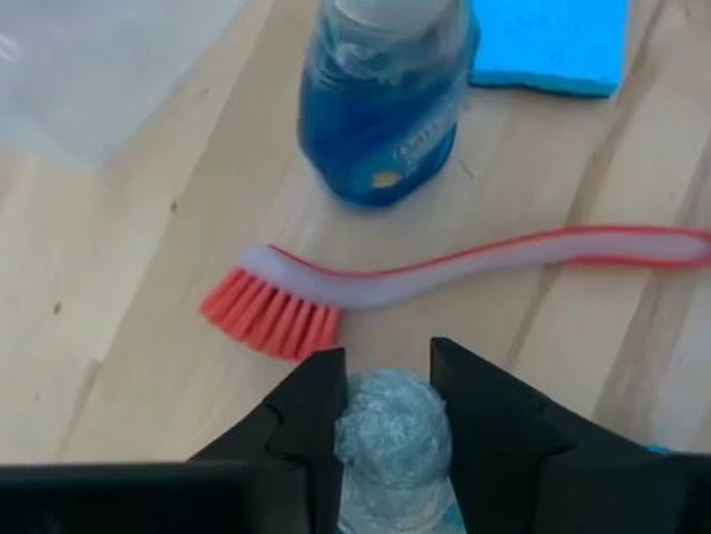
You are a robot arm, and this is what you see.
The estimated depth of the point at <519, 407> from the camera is 72 mm.
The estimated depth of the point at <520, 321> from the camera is 237 mm.
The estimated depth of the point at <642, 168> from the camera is 241 mm.
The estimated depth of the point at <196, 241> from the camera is 250 mm.
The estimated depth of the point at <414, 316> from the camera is 240 mm.
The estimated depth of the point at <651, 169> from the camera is 241 mm.
